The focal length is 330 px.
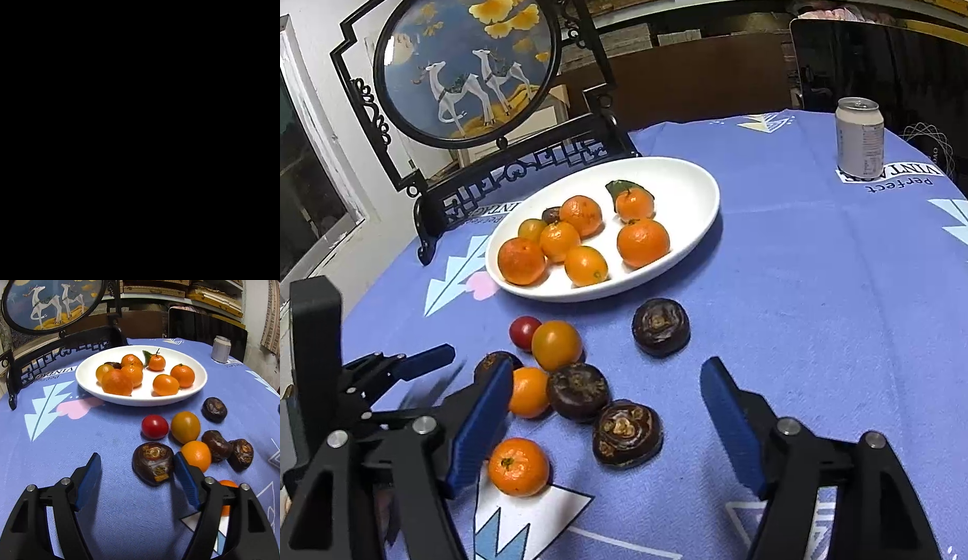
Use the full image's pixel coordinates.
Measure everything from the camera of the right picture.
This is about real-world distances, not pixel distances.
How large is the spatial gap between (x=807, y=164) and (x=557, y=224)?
0.32 meters

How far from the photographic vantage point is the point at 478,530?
14.7 centimetres

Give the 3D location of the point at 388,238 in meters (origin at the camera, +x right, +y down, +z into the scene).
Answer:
(-1.026, -0.180, 1.141)

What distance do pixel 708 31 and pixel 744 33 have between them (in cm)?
15.4

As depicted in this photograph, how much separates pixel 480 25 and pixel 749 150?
44.4cm

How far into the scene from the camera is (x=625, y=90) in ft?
3.45

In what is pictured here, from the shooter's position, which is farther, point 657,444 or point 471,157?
point 471,157

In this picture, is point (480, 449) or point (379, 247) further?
point (379, 247)

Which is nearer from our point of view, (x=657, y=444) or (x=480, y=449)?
(x=480, y=449)

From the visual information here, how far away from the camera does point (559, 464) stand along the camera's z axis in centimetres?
17.8

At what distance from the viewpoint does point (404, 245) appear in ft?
4.00

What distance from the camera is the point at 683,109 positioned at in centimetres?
103.4

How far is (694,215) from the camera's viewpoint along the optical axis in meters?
0.32

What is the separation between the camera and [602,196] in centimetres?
41.4

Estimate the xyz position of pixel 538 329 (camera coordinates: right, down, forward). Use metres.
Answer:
(-0.063, 0.036, 0.230)

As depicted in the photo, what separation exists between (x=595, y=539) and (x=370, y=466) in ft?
0.44

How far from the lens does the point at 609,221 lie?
36.4 cm
